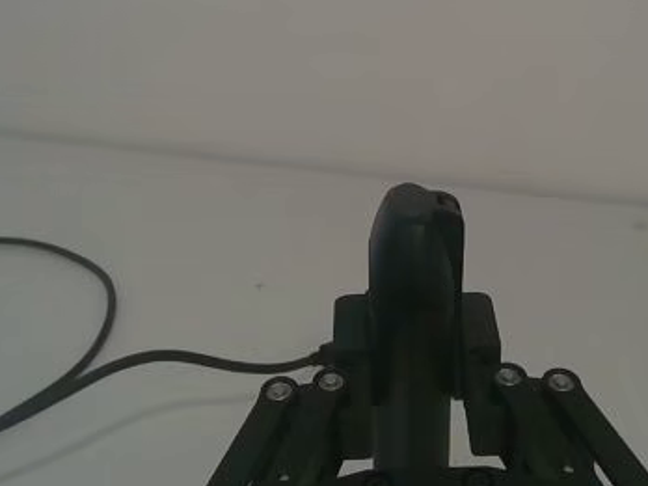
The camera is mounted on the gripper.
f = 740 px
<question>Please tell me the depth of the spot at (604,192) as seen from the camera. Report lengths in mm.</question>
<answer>About 549 mm</answer>
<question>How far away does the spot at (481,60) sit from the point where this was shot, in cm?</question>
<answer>About 52.0 cm</answer>
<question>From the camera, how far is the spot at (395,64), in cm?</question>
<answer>About 53.9 cm</answer>
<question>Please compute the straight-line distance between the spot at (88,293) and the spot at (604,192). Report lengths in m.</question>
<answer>About 0.373 m</answer>
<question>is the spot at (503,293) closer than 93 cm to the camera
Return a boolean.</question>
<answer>True</answer>
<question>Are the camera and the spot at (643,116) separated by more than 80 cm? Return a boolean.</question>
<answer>False</answer>
